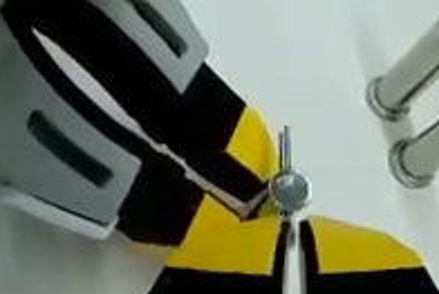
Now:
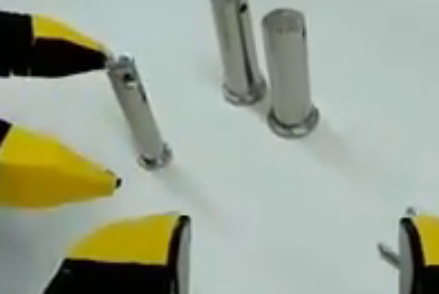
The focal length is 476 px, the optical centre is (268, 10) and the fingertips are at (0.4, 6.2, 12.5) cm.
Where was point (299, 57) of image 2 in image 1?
out of view
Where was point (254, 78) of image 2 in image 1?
[406, 103]
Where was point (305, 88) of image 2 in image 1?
out of view
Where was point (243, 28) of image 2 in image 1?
out of view
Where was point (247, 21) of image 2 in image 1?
out of view
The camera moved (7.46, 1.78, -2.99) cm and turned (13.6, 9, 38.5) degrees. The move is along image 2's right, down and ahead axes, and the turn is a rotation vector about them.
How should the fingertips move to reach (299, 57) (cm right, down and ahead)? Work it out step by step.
Same point in image 1: out of view, so can't triangulate
Estimated depth: about 21.4 cm
Right of the camera = (x - centre x) * depth / focal length = (299 - 268) * 21.4 / 476 = 1.4 cm
Down from the camera = (y - centre y) * depth / focal length = (57 - 10) * 21.4 / 476 = 2.1 cm
Offset = (right, down, depth) - fingertips = (1.4, 2.1, 21.4) - (0.4, 6.2, 12.5) = (1.0, -4.1, 8.9) cm
Would the fingertips close on that exact spot? no
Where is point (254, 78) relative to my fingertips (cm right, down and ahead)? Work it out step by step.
Same point in image 1: (406, 103)
Lens distortion: small
With the camera's turn undone = (406, 103) rotated by (-13.6, -9, -38.5) degrees = (402, 126)
Shift in x = 402 - 254 = 148 px
Pixels from centre = 402 - 268 = 134 px
Depth = (focal length * move right - pixels from centre * move ahead) / shift = (476 * 7.46 - 134 * (-2.99)) / 148 = (3550.96 - (-400.66)) / 148 = 3951.62 / 148 = 26.7 cm
Right of the camera = (x - centre x) * depth / focal length = (254 - 268) * 26.7 / 476 = -0.8 cm
Down from the camera = (y - centre y) * depth / focal length = (78 - 10) * 26.7 / 476 = 3.8 cm
Offset = (right, down, depth) - fingertips = (-0.8, 3.8, 26.7) - (0.4, 6.2, 12.5) = (-1.2, -2.4, 14.2) cm
Would the fingertips close on that exact spot? no
